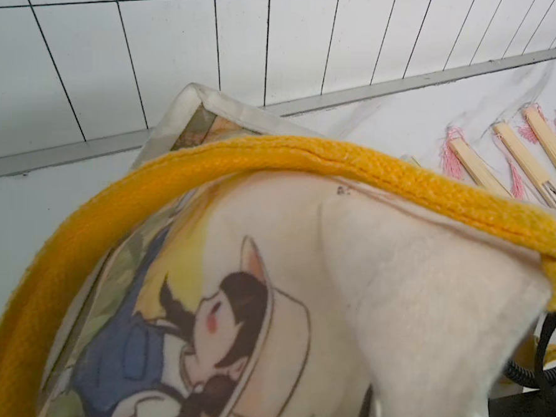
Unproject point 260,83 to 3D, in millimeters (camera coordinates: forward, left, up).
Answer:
(498, 17, 136)

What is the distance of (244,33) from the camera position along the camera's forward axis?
44.2 centimetres

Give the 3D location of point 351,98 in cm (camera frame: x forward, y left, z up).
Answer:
(54.1, -9.7, 13.5)

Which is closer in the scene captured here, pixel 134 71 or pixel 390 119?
pixel 134 71

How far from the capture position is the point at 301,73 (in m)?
0.510

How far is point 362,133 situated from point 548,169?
0.851 ft

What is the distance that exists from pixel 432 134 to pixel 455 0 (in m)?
0.172

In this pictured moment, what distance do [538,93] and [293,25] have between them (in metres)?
0.414

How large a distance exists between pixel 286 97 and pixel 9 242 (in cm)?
29.2

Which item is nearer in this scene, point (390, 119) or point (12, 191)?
point (12, 191)

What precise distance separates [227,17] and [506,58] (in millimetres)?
480

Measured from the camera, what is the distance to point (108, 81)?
0.438m

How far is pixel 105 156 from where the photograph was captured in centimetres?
46.9

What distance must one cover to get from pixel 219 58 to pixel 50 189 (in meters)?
0.188

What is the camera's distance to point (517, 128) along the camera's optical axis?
53.2cm

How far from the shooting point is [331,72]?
0.523 meters

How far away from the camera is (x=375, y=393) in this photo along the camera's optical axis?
0.081m

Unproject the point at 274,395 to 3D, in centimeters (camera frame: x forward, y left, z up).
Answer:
(11.2, -0.1, -4.3)

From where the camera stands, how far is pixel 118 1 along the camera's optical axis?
0.382 m

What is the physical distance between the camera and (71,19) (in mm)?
384
